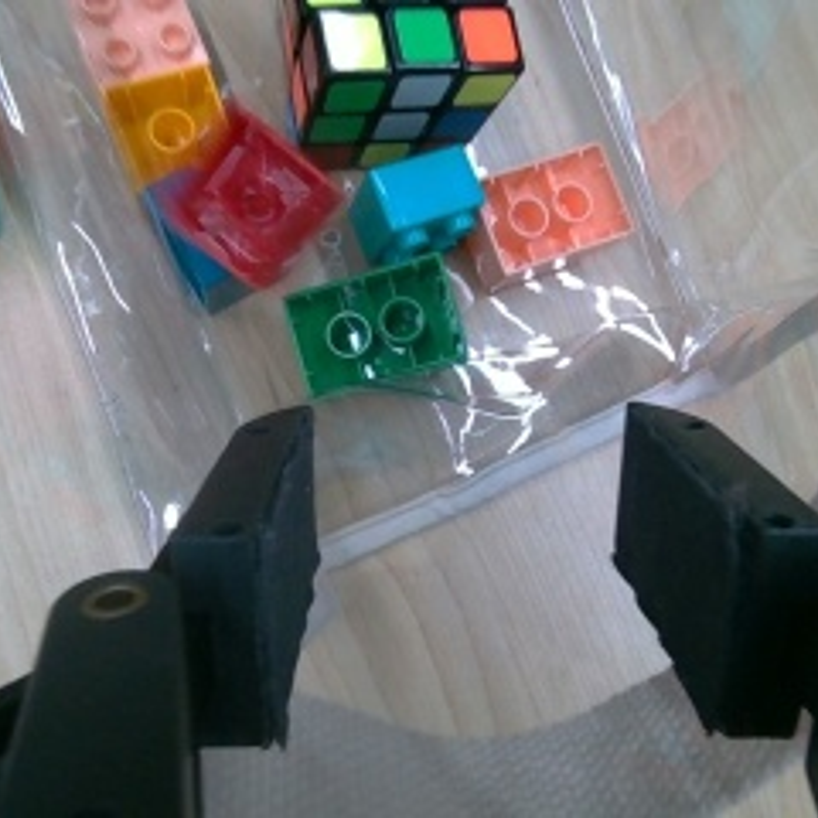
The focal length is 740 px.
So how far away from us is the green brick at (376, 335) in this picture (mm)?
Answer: About 216 mm
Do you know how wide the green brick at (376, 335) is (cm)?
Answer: About 3.2 cm
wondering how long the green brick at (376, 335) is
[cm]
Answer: About 4.6 cm
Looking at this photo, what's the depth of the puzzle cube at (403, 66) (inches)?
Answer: About 7.3 in
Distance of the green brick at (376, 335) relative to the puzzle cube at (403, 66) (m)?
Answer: About 0.072 m
